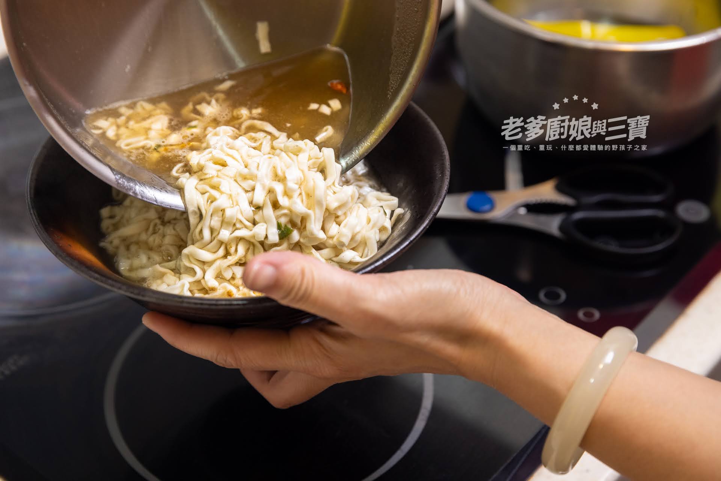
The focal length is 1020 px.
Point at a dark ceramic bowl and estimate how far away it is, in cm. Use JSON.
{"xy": [88, 193], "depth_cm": 48.8}
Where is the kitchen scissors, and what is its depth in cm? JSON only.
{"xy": [585, 210], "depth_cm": 59.1}
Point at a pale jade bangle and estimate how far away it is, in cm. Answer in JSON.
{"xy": [586, 400], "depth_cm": 41.0}
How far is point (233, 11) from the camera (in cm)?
51.5
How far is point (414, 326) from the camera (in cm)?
41.1
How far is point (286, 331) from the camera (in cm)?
45.3
